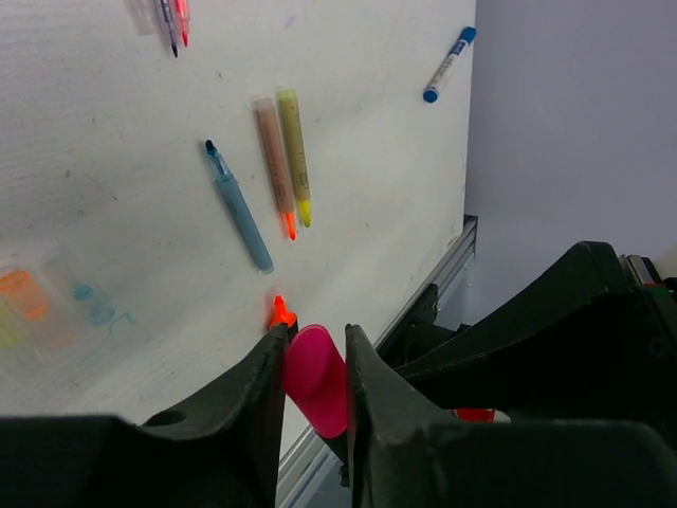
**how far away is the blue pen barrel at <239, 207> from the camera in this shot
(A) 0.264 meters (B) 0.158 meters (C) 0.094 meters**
A

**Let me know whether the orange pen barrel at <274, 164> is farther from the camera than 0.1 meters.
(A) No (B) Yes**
B

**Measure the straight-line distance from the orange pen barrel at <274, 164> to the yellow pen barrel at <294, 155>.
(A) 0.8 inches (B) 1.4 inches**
A

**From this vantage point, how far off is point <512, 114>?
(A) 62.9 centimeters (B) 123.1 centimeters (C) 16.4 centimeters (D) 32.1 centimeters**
A

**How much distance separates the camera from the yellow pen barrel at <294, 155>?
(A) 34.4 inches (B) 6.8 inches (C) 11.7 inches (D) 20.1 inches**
C

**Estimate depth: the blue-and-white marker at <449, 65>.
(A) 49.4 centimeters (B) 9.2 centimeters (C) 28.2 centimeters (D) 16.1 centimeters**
A

